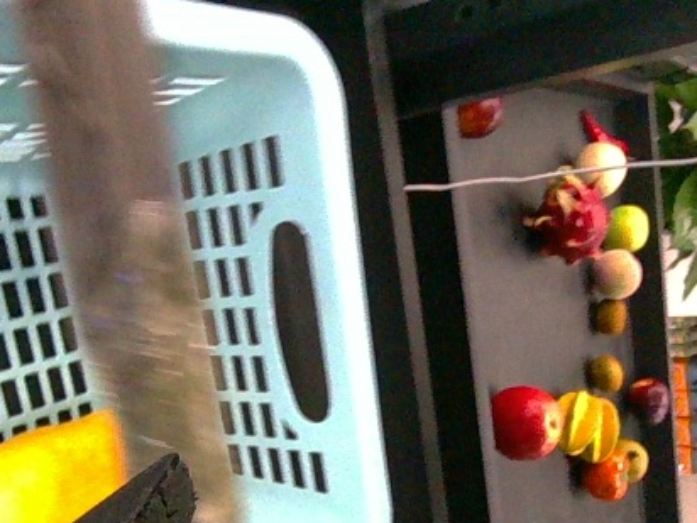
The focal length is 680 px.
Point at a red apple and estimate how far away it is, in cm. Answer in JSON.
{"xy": [526, 415], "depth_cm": 85.7}
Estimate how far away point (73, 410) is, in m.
0.429
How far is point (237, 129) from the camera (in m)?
0.351
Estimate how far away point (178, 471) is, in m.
0.094
